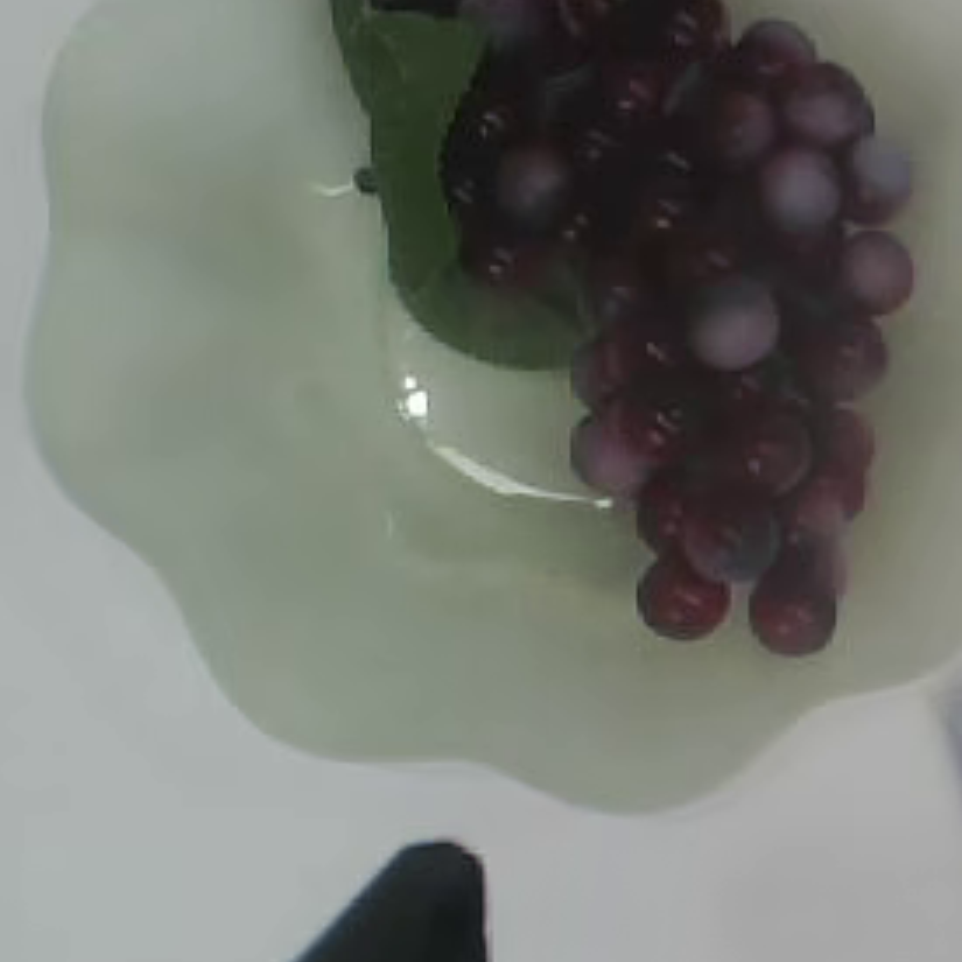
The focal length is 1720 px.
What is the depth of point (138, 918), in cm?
38.6
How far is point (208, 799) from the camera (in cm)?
39.0
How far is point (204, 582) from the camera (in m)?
0.342
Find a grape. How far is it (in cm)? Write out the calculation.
Pixel: (683, 603)
Edge pixels: (640, 580), (719, 625)
Size in pixels = sqrt((719 - 640)^2 + (625 - 580)^2) = 91 px
Real size ≈ 1.8 cm
Distance from the camera = focal length * real size / size in pixels = 1720 * 1.8 / 91 = 34.0 cm
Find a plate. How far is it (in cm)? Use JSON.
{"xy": [372, 533], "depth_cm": 38.9}
